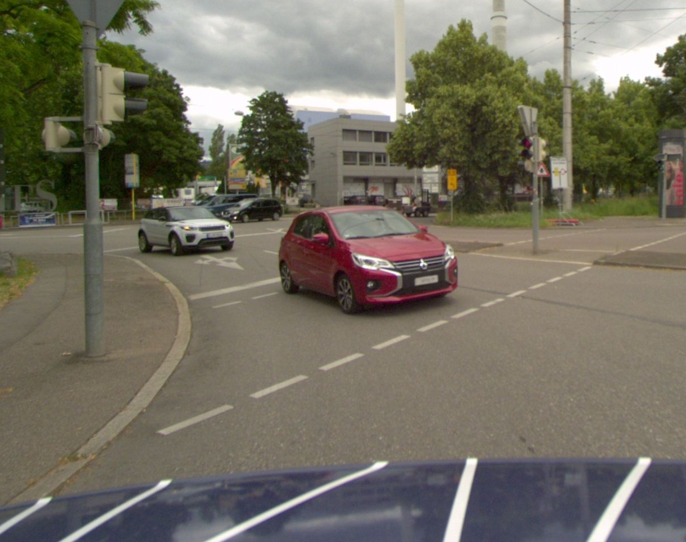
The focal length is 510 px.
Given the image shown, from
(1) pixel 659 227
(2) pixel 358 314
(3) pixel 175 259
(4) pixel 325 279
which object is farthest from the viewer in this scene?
(1) pixel 659 227

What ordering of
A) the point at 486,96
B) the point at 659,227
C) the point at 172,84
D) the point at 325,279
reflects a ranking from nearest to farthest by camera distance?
the point at 325,279 → the point at 659,227 → the point at 486,96 → the point at 172,84

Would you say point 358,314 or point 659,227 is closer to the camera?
point 358,314

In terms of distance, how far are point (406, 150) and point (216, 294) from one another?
26190 millimetres

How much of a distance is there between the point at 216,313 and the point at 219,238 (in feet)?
31.9

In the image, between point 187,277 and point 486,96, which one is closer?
point 187,277

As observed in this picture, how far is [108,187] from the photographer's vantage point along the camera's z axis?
44.7 m

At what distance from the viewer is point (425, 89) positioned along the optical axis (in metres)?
34.7

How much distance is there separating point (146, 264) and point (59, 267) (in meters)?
2.42

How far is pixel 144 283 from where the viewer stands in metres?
12.7

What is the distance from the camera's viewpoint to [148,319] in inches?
349

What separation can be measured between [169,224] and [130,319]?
10805 mm

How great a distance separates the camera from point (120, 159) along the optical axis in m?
44.7

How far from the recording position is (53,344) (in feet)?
24.3

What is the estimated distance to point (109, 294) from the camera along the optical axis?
36.1ft

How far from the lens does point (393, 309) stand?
266 inches

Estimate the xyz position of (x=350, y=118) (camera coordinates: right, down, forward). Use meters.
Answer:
(1.36, -21.56, 72.77)

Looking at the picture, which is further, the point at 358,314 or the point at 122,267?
the point at 122,267

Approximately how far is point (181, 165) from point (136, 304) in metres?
41.0

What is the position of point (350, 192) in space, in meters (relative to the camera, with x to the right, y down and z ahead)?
(1.69, -11.57, 77.43)

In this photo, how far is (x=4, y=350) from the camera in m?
7.09

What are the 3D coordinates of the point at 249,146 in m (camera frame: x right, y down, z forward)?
(-8.47, -12.14, 52.09)

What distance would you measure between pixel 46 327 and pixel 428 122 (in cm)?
2826
